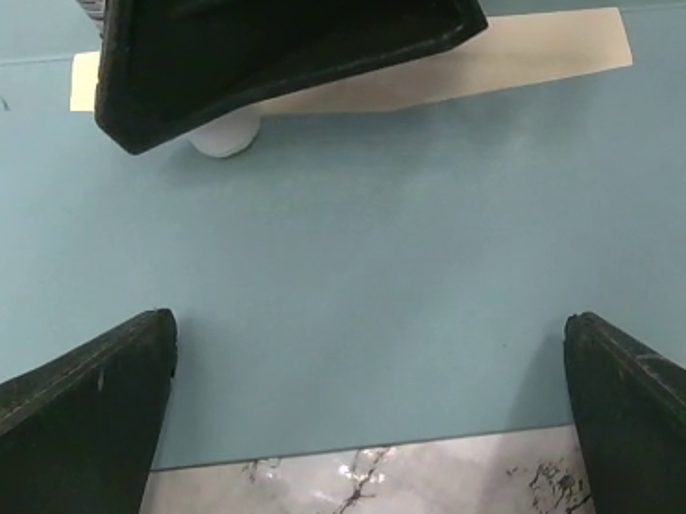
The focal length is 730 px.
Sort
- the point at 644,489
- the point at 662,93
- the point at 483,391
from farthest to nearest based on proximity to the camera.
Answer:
the point at 662,93 > the point at 483,391 > the point at 644,489

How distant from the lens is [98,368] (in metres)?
0.116

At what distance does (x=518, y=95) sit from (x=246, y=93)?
0.243ft

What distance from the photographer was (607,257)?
0.522ft

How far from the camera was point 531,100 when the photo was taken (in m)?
0.180

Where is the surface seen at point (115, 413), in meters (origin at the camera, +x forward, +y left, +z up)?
(0.122, 0.037, -0.026)

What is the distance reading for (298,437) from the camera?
14.7 cm

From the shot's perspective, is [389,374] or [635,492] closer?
[635,492]

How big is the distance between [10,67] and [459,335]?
0.452ft

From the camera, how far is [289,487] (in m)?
0.143

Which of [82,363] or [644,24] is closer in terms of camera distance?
[82,363]

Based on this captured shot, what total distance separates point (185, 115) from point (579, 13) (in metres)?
0.113

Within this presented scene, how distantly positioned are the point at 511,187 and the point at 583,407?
0.186ft

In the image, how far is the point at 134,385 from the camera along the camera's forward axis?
5.14 inches

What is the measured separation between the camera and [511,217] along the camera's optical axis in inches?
6.52

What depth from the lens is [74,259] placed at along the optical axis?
0.168 metres

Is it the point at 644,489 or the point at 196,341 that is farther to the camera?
the point at 196,341

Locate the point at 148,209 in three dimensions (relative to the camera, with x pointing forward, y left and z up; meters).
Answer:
(0.173, 0.045, 0.011)

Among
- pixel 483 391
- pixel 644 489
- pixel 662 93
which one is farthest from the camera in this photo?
pixel 662 93

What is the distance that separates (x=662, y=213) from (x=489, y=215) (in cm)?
4.1

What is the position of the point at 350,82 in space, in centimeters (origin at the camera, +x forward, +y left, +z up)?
(18.6, -0.2, 4.5)

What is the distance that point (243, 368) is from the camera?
0.154 metres

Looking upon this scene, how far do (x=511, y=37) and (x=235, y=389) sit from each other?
11.6 cm
